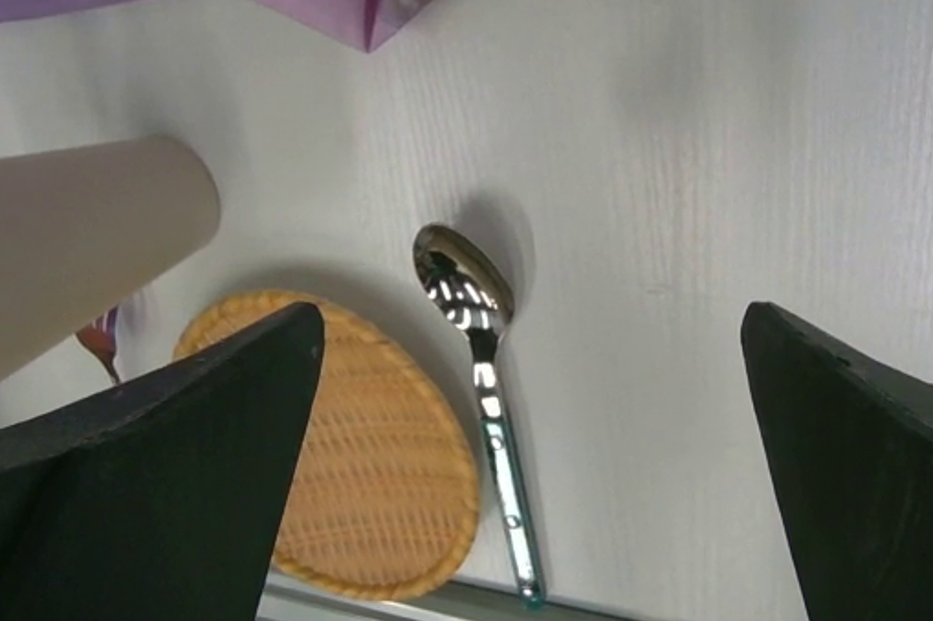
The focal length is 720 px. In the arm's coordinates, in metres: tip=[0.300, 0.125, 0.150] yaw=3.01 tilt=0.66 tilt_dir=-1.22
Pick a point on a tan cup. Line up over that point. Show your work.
Tan cup: pixel (68, 229)
Where the gripper would land: (654, 171)
Gap right in the picture ≈ -0.210 m
Gap up in the picture ≈ -0.025 m
Picture right, in the arm's axes = (cos(yaw), sin(yaw)) = (cos(3.01), sin(3.01)) = (-0.991, 0.131)
Picture up, in the arm's axes = (-sin(yaw), cos(yaw)) = (-0.131, -0.991)
Move = gap right × picture right + gap up × picture up = -0.210 × (-0.991, 0.131) + (-0.025) × (-0.131, -0.991) = (0.211, -0.003) m
New position = tip + move = (0.300, 0.125) + (0.211, -0.003) = (0.511, 0.122) m
Length of the move = √(0.211² + (-0.003)²) = 0.211 m
Lined up before moving (within 0.02 m)? 0.211 ≥ 0.02, so no
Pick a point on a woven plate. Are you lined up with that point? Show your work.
Woven plate: pixel (378, 526)
Where the gripper would land: (654, 171)
Gap right in the picture ≈ -0.132 m
Gap up in the picture ≈ -0.199 m
Picture right, in the arm's axes = (cos(yaw), sin(yaw)) = (cos(3.01), sin(3.01)) = (-0.991, 0.131)
Picture up, in the arm's axes = (-sin(yaw), cos(yaw)) = (-0.131, -0.991)
Move = gap right × picture right + gap up × picture up = -0.132 × (-0.991, 0.131) + (-0.199) × (-0.131, -0.991) = (0.157, 0.180) m
New position = tip + move = (0.300, 0.125) + (0.157, 0.180) = (0.457, 0.305) m
Length of the move = √(0.157² + 0.180²) = 0.239 m
Lined up (within 0.02 m)? 0.239 ≥ 0.02, so no
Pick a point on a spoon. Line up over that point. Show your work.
Spoon: pixel (461, 279)
Where the gripper would land: (654, 171)
Gap right in the picture ≈ -0.074 m
Gap up in the picture ≈ -0.048 m
Picture right, in the arm's axes = (cos(yaw), sin(yaw)) = (cos(3.01), sin(3.01)) = (-0.991, 0.131)
Picture up, in the arm's axes = (-sin(yaw), cos(yaw)) = (-0.131, -0.991)
Move = gap right × picture right + gap up × picture up = -0.074 × (-0.991, 0.131) + (-0.048) × (-0.131, -0.991) = (0.080, 0.038) m
New position = tip + move = (0.300, 0.125) + (0.080, 0.038) = (0.380, 0.163) m
Length of the move = √(0.080² + 0.038²) = 0.089 m
Lined up before moving (within 0.02 m)? 0.089 ≥ 0.02, so no
